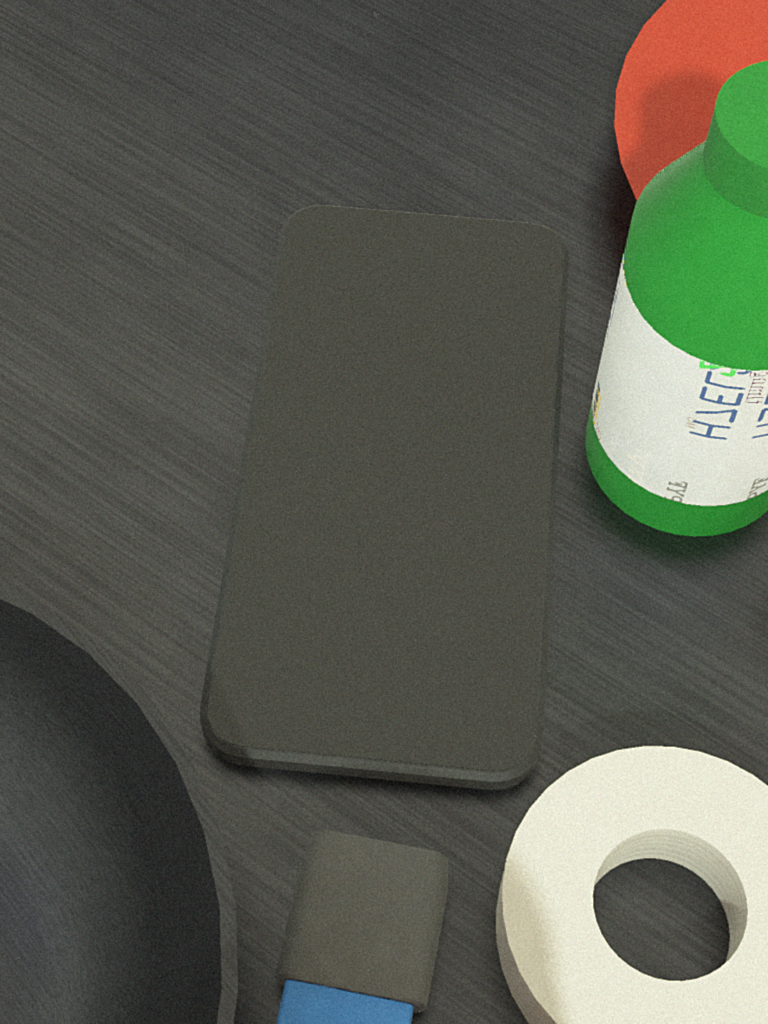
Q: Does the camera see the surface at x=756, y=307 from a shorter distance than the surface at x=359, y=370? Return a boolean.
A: True
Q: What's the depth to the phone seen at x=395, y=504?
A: 40.0 cm.
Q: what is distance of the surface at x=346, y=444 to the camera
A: 40.8 cm.
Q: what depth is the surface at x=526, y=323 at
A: 42.8 cm.
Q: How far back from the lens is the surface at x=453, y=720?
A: 37.1 cm.
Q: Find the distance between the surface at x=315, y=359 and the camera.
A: 42.1 cm.
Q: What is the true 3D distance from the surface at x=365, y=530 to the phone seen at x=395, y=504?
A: 1.0 cm.
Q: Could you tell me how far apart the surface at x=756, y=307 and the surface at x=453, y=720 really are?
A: 11.3 cm.
